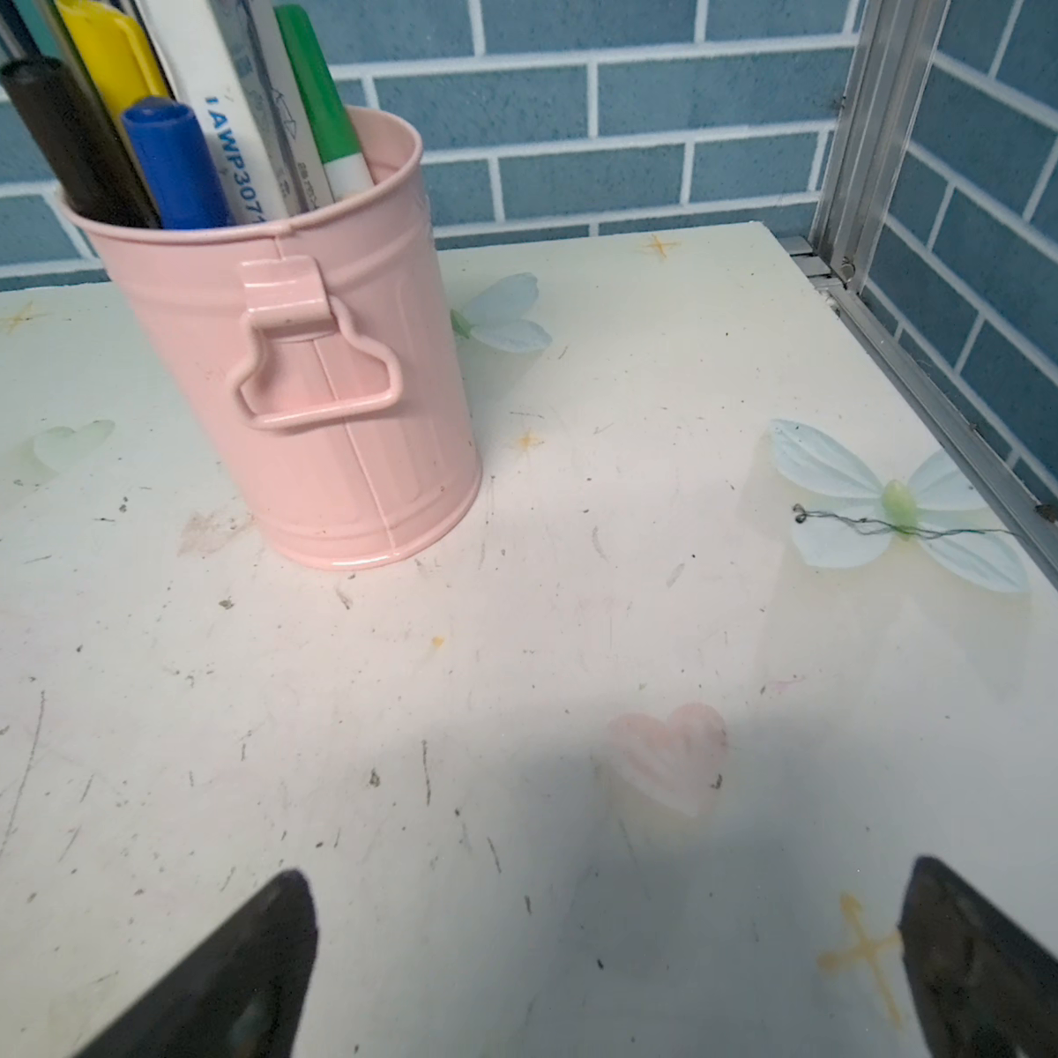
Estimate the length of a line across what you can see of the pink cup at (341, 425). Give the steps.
Physical size ≈ 11.5 cm
Edge pixels: (263, 223), (394, 561)
Apparent size = √((394 − 263)² + (561 − 223)²) = 362 px
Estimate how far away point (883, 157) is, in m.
0.392
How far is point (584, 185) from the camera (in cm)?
39.4
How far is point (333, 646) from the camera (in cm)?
20.9
